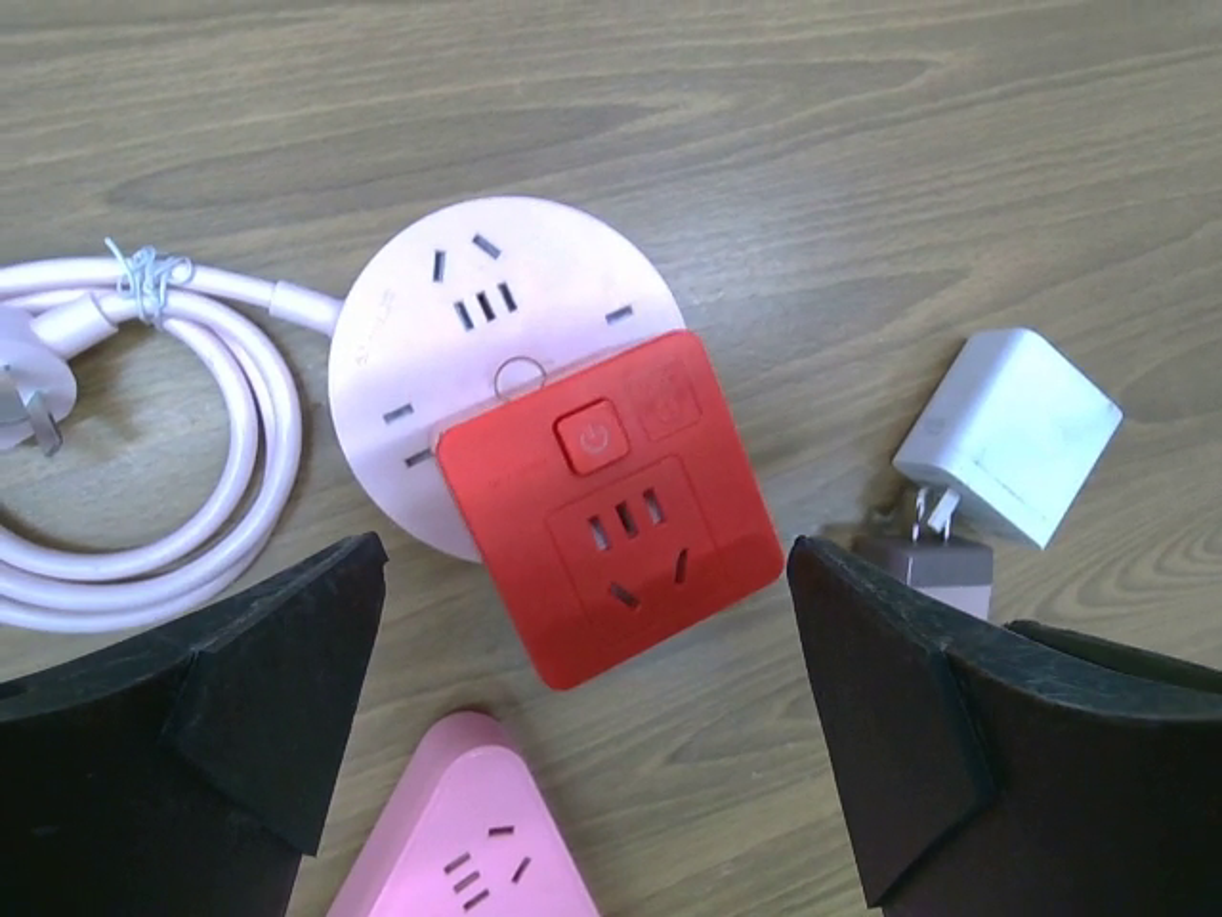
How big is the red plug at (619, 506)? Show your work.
Actual size ≈ 5.8 cm
Opposite edges: (489, 567), (743, 450)
Apparent size = √((743 − 489)² + (567 − 450)²) = 280 px
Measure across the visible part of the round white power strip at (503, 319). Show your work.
Actual size ≈ 9.4 cm
Opposite edges: (361, 482), (593, 217)
Apparent size = √((593 − 361)² + (482 − 217)²) = 352 px
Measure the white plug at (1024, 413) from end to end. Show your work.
Actual size ≈ 6.2 cm
Opposite edges: (961, 516), (1061, 354)
Apparent size = √((1061 − 961)² + (516 − 354)²) = 190 px
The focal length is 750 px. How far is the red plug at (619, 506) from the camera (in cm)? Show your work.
Distance from the camera = focal length × actual size ÷ apparent size = 750 × 5.8 ÷ 280 = 15.5 cm
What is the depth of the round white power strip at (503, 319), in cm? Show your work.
Distance from the camera = focal length × actual size ÷ apparent size = 750 × 9.4 ÷ 352 = 20.0 cm
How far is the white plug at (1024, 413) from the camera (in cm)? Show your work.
Distance from the camera = focal length × actual size ÷ apparent size = 750 × 6.2 ÷ 190 = 24.5 cm
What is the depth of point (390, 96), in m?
0.215
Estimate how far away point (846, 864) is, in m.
0.277
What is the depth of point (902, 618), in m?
0.098
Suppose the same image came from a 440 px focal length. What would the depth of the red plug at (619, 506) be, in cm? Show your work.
Distance from the camera = focal length × actual size ÷ apparent size = 440 × 5.8 ÷ 280 = 9.1 cm
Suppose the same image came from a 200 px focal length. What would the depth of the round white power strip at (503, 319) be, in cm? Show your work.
Distance from the camera = focal length × actual size ÷ apparent size = 200 × 9.4 ÷ 352 = 5.3 cm
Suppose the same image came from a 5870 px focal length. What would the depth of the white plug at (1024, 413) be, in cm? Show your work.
Distance from the camera = focal length × actual size ÷ apparent size = 5870 × 6.2 ÷ 190 = 191.5 cm
